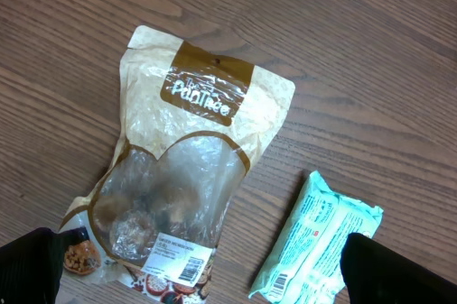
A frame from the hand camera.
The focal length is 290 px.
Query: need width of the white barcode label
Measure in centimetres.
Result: about 4.8 centimetres
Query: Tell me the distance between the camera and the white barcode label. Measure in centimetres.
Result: about 23.6 centimetres
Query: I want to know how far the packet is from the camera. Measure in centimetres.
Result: about 25.7 centimetres
